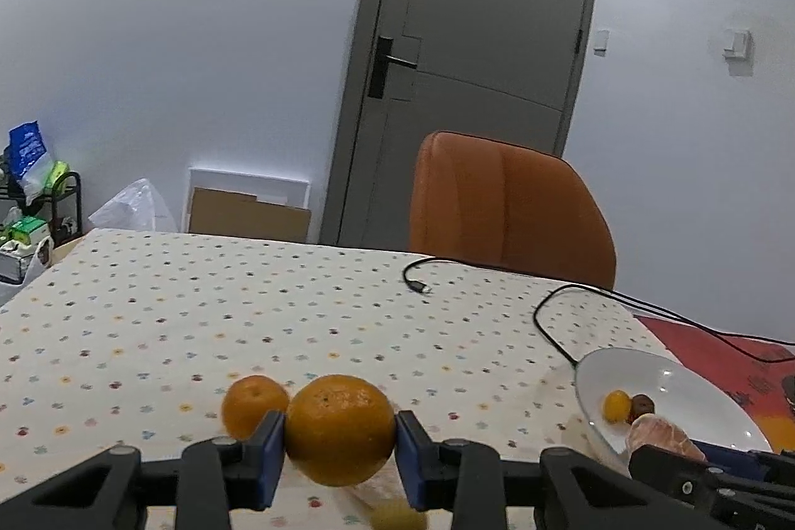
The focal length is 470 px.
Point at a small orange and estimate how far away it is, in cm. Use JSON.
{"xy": [251, 397], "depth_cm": 24.9}
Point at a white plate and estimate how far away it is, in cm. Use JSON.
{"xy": [684, 397], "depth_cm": 33.9}
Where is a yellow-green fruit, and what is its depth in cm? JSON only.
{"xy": [398, 524], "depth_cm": 20.7}
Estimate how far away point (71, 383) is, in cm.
27.3
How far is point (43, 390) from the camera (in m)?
0.26
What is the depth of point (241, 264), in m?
0.48
